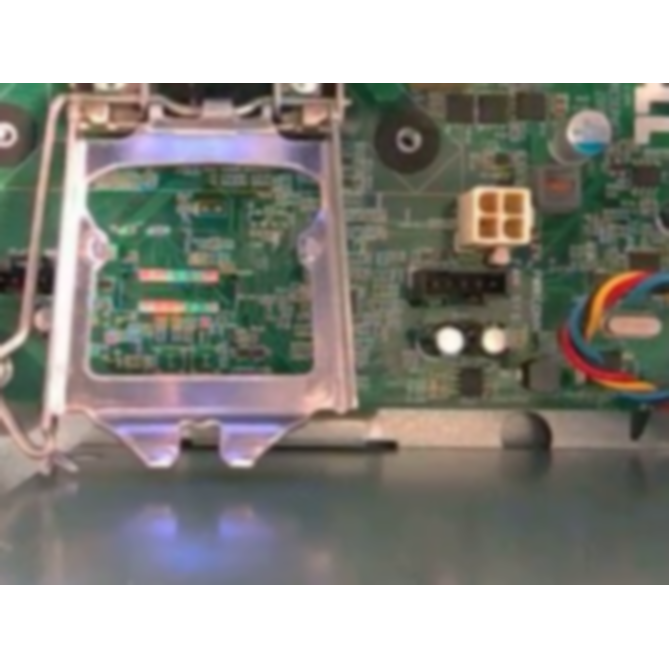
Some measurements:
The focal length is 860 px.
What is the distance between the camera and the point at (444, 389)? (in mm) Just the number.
162

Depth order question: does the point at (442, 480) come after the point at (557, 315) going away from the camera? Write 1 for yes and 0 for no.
0

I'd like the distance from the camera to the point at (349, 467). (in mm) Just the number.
148

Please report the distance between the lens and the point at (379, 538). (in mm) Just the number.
100

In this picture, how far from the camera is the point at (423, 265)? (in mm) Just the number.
160

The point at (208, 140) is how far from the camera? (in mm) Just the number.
152

